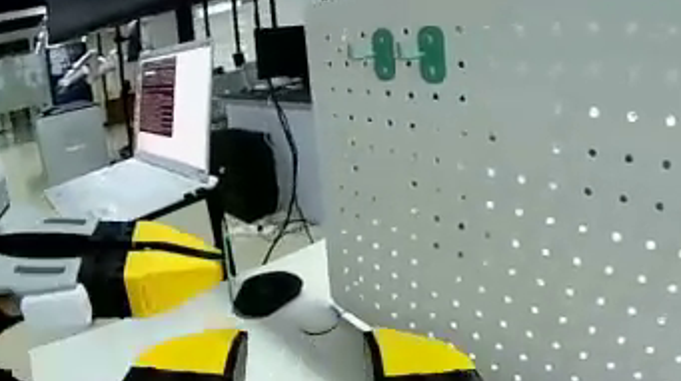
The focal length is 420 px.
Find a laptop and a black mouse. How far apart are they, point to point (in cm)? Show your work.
Laptop: at (168, 170), depth ≈ 81.7 cm
Black mouse: at (264, 292), depth ≈ 54.6 cm
Offset across the image ≈ 25.1 cm
Depth offset = 81.7 − 54.6 = 27.1 cm
Total distance = √(offset across the image² + depth offset²) = √(25.1² + 27.1²) = 36.9 cm
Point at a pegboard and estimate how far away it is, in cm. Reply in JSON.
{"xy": [638, 202], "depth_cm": 18.8}
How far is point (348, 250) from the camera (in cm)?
45.6
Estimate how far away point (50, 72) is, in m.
4.451
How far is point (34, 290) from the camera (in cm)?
14.5
